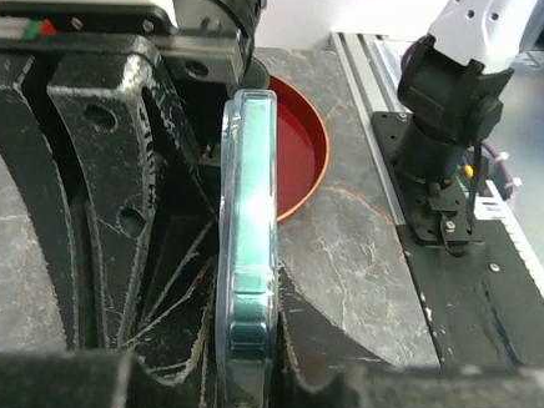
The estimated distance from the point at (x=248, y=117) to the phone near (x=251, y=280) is 0.041 m.
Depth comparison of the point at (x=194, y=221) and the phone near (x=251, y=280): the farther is the point at (x=194, y=221).
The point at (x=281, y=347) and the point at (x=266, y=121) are 0.054 m apart.
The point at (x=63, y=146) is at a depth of 0.128 m.
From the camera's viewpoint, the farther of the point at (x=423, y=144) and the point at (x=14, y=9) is the point at (x=423, y=144).
